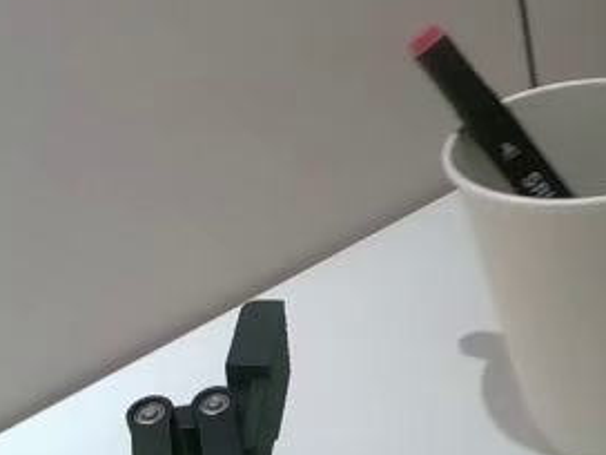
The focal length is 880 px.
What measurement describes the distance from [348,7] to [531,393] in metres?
0.220

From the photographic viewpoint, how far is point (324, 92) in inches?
17.46

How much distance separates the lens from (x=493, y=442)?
1.060ft

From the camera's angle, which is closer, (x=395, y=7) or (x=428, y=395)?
(x=428, y=395)

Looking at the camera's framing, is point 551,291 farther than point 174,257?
No

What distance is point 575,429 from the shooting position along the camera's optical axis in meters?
0.291

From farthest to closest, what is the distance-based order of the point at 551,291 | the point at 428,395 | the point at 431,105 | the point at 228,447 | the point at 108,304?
the point at 431,105 > the point at 108,304 > the point at 428,395 > the point at 551,291 > the point at 228,447

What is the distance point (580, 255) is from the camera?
244 mm

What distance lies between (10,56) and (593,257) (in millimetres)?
246

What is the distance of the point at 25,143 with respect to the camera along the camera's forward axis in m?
0.381

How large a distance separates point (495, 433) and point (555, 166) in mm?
102

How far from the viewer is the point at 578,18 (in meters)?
0.510

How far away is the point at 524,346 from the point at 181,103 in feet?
0.665

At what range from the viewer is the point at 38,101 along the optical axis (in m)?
0.378

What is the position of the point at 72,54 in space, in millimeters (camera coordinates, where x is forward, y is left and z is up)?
(378, 95, 73)

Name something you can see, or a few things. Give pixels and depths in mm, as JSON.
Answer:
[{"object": "cup", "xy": [593, 277], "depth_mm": 248}]

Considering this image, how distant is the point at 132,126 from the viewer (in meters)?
0.401

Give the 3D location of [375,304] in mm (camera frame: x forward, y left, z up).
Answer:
(421, -35, -36)
